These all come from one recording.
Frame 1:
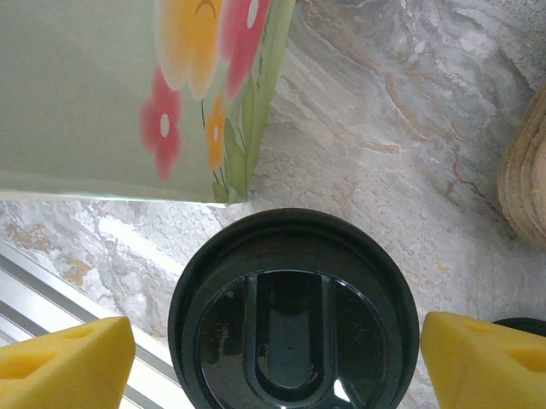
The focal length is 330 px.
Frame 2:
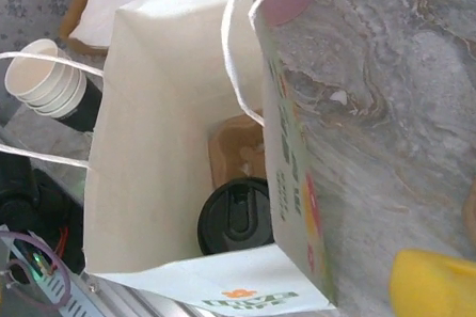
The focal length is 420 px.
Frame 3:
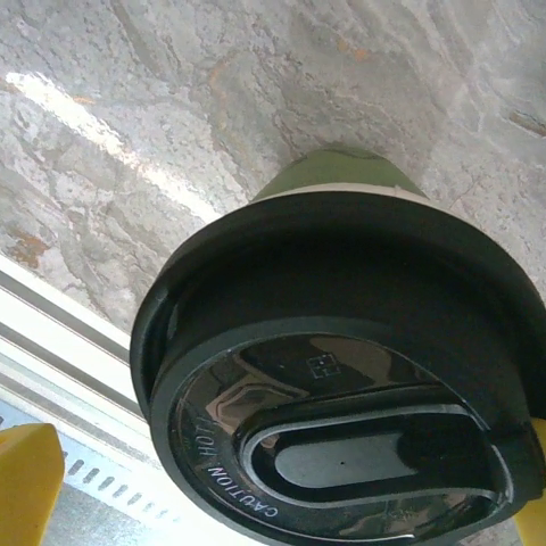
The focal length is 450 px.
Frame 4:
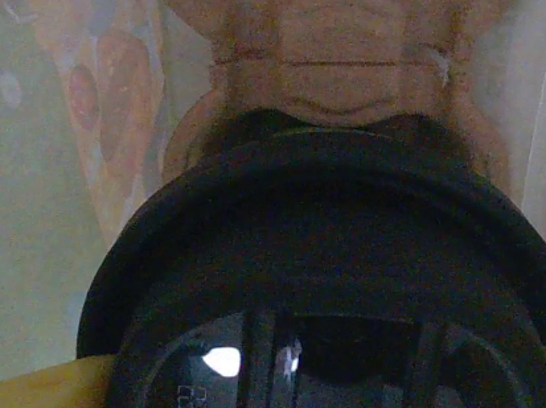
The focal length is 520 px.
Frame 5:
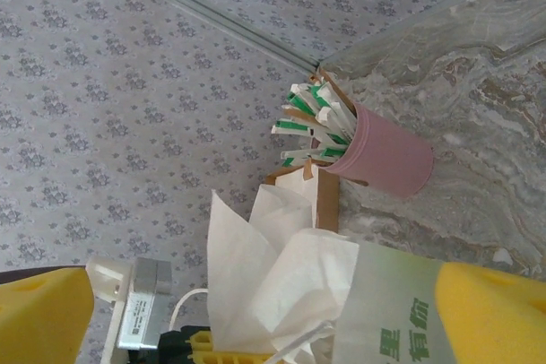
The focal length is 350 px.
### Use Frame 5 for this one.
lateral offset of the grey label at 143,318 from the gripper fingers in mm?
Left: 67 millimetres

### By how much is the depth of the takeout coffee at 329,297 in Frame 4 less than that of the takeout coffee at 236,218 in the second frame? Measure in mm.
280 millimetres

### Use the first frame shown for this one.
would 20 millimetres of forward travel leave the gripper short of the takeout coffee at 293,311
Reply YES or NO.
NO

